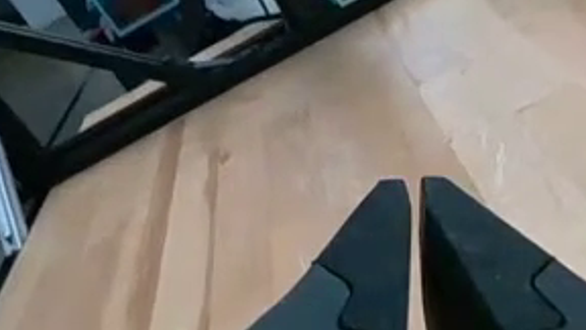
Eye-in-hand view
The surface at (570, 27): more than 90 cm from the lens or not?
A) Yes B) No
B
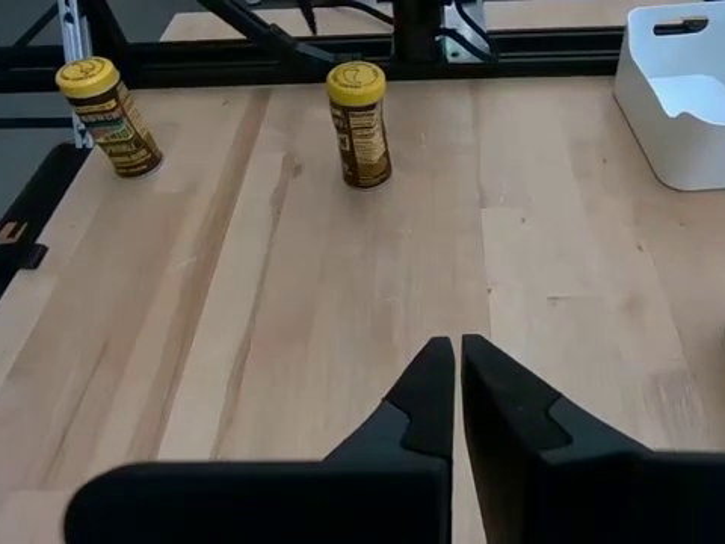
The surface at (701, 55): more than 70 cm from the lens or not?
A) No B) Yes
A
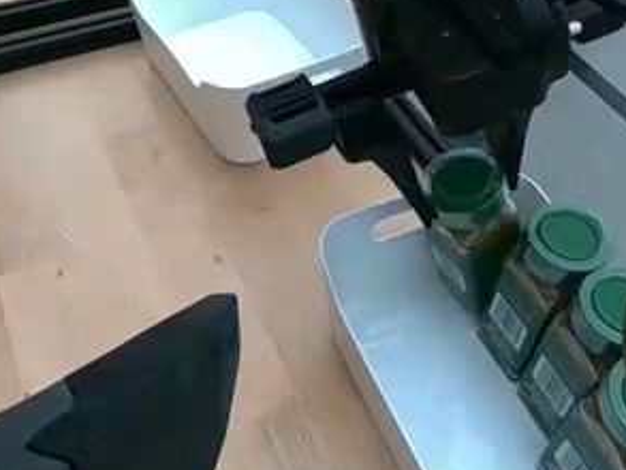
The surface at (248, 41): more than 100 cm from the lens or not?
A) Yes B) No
B
